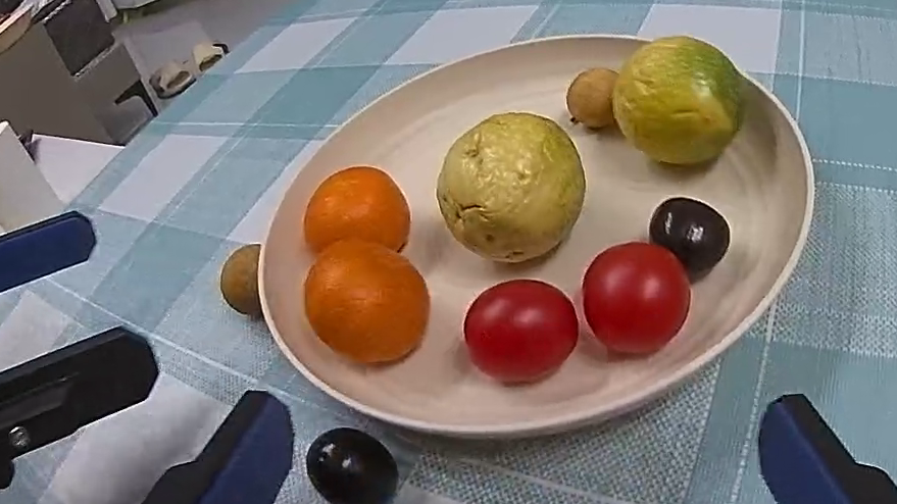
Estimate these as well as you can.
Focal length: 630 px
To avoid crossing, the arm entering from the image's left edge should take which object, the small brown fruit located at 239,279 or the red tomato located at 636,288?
the small brown fruit
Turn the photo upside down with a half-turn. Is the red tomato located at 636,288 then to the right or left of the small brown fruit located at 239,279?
left
